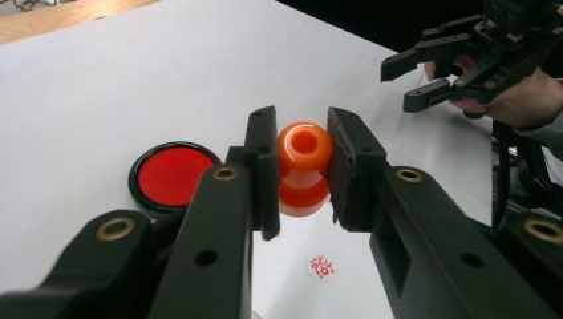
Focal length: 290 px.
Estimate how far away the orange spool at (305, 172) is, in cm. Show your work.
True size ~ 3.4 cm
Opposite edges: (305, 122), (305, 214)
Apparent size = 214 - 122 = 92 px
Distance from the camera = focal length * true size / apparent size = 290 * 3.4 / 92 = 10.7 cm
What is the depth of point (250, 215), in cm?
7.2
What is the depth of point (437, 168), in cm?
29.8
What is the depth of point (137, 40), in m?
0.34
